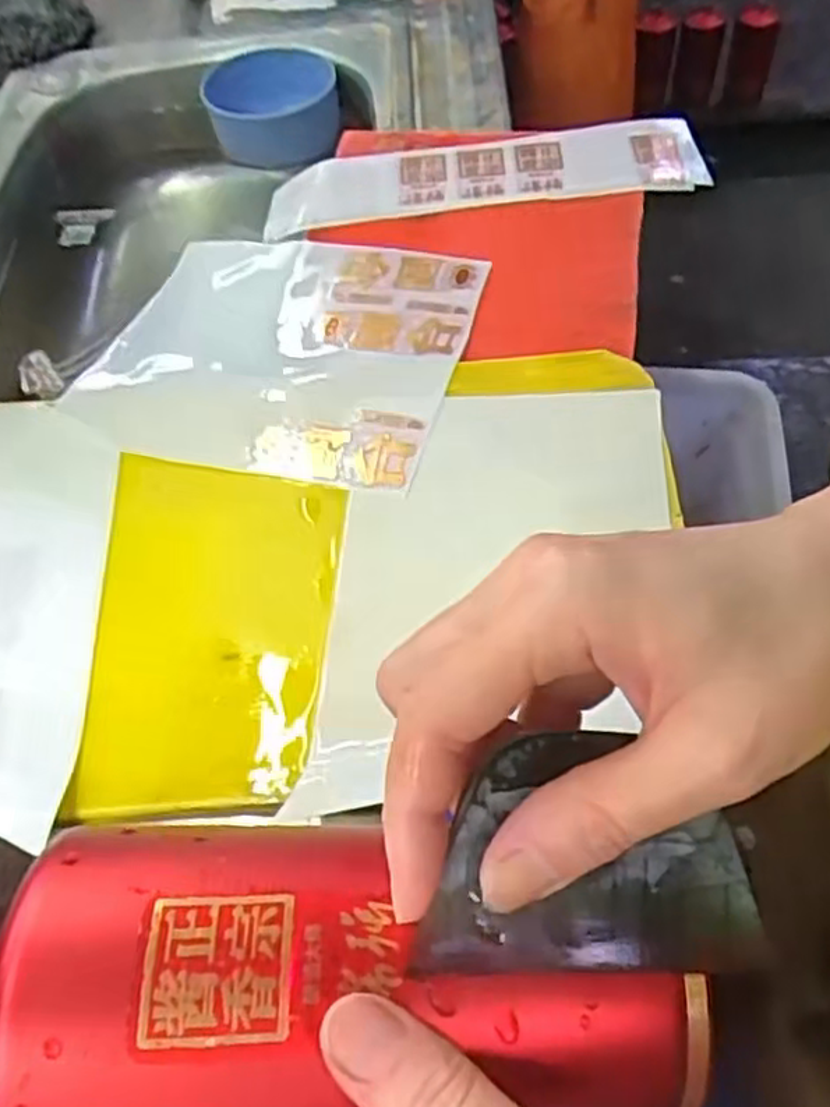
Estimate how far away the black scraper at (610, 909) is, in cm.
21.1
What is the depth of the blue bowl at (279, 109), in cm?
74.1
